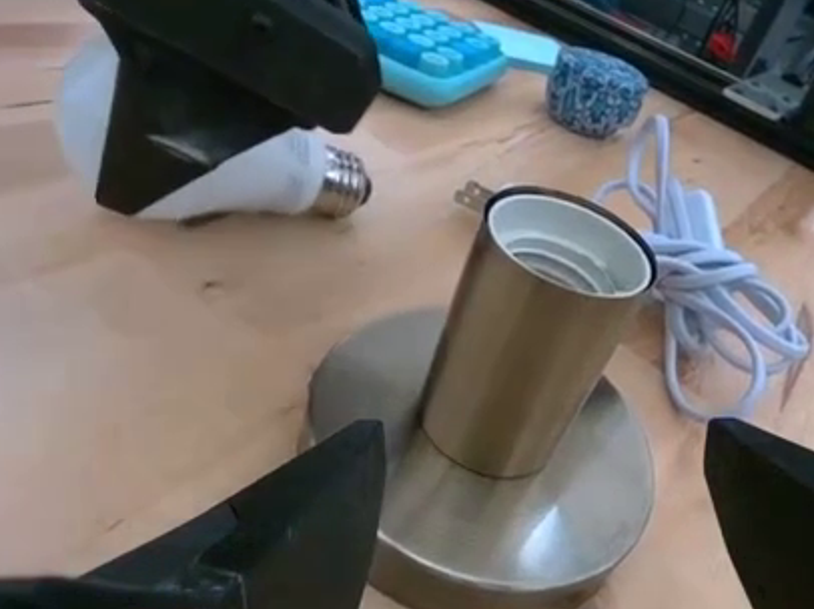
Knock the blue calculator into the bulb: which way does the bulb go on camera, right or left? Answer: Left
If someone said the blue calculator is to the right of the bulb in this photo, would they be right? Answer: Yes
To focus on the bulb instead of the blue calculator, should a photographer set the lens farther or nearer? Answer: Nearer
